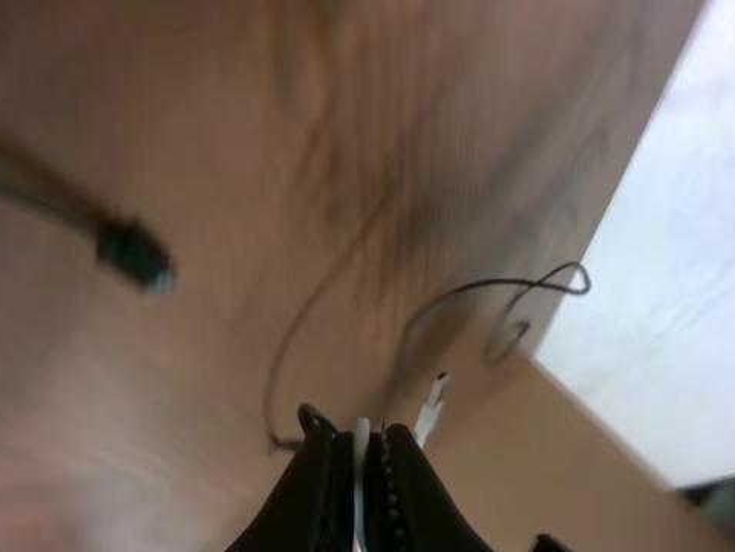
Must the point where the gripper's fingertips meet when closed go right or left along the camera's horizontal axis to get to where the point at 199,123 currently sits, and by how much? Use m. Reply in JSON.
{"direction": "left", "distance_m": 0.054}

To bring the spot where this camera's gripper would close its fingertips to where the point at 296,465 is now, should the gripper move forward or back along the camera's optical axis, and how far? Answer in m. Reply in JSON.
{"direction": "back", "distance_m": 0.021}

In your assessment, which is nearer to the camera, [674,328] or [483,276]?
[483,276]

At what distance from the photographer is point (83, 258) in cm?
17.3

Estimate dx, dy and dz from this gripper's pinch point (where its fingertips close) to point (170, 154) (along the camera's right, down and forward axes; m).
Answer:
(-0.064, -0.075, 0.072)

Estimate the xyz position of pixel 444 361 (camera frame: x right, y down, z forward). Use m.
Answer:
(0.095, 0.105, 0.618)

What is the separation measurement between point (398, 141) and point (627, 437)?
100.7 cm

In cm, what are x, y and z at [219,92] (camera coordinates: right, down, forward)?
(-4.9, -6.1, 16.4)

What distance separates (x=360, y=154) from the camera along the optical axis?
0.234m

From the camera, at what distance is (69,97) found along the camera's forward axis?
0.442 ft

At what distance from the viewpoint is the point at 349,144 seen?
0.737 ft

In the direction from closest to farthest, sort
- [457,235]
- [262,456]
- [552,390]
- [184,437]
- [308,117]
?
1. [308,117]
2. [184,437]
3. [457,235]
4. [262,456]
5. [552,390]

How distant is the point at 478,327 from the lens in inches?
23.98

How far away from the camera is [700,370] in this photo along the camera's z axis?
0.699 m

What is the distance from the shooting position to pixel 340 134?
215 mm

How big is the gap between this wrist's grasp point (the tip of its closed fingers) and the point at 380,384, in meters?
0.424

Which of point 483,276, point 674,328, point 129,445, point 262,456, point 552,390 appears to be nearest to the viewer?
point 129,445

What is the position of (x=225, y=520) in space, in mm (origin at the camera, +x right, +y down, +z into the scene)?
(-142, 244, 492)

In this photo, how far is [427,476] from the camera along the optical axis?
73mm

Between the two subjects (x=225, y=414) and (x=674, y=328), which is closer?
(x=225, y=414)

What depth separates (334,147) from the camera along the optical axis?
21.9 cm

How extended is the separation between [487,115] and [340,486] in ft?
0.825

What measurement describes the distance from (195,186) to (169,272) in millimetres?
43

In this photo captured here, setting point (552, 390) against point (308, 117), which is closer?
point (308, 117)

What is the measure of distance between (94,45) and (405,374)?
0.467 m

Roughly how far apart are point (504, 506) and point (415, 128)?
94.8 centimetres

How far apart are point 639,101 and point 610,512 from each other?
2.775 feet
